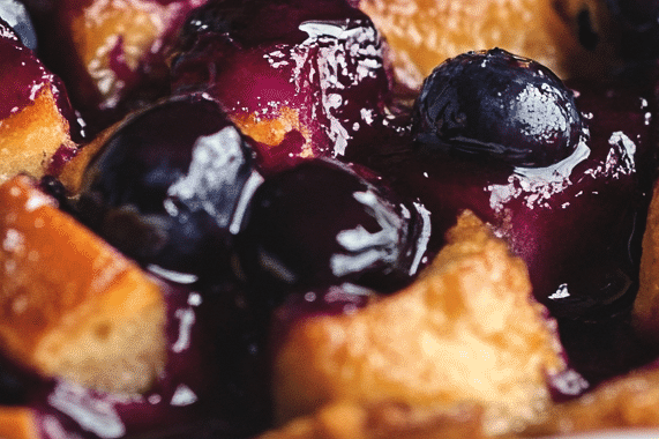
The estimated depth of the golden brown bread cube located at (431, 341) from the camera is 22.4 cm.
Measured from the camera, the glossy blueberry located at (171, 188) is 22.8 cm away.
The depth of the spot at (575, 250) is 24.4 cm.
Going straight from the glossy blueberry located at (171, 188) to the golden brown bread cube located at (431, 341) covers 2.5 cm.
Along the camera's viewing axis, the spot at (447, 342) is 22.5 cm out.
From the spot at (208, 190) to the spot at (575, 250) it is 3.7 cm.
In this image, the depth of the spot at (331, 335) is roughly 22.2 cm.
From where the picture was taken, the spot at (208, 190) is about 22.9 cm away.
